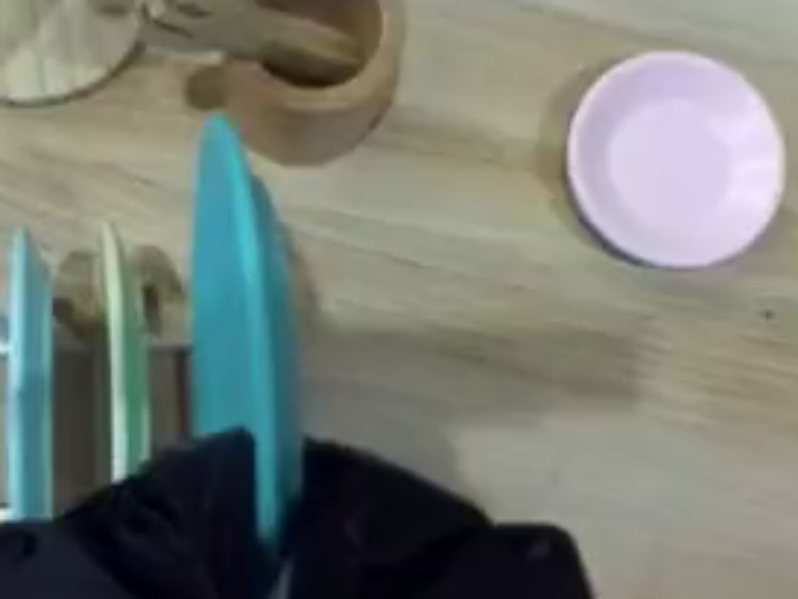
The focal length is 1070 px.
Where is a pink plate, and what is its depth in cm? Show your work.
Position in the image: (676, 144)
Edge pixels: (568, 160), (781, 160)
Size in pixels = 781 - 568 = 213 px
Physical size: about 7.7 cm
Depth = focal length * physical size / size in pixels = 1070 * 7.7 / 213 = 38.7 cm
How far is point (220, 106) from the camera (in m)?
0.391
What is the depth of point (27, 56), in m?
0.382
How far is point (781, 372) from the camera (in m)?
0.390
